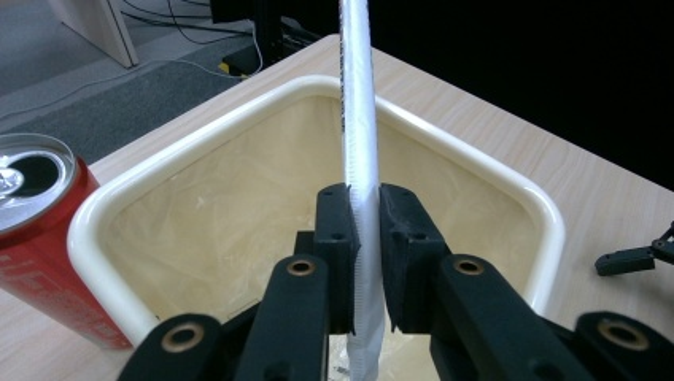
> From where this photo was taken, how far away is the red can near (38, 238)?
about 13.3 centimetres
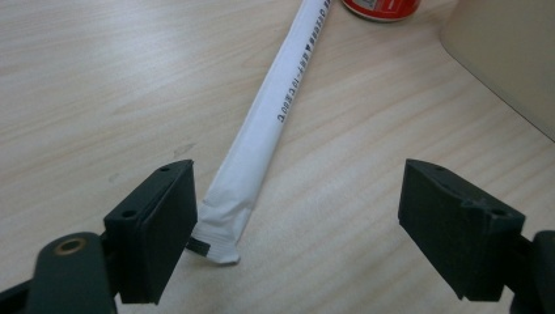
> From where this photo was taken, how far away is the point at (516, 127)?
about 15.5 centimetres
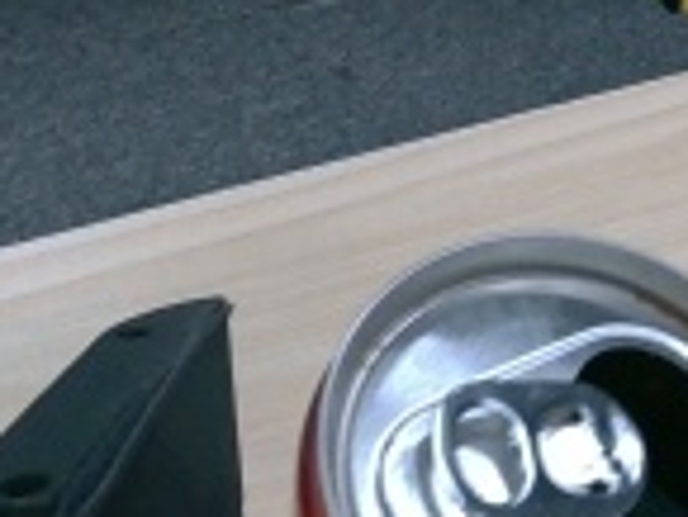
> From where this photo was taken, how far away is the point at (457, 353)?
about 10.9 centimetres
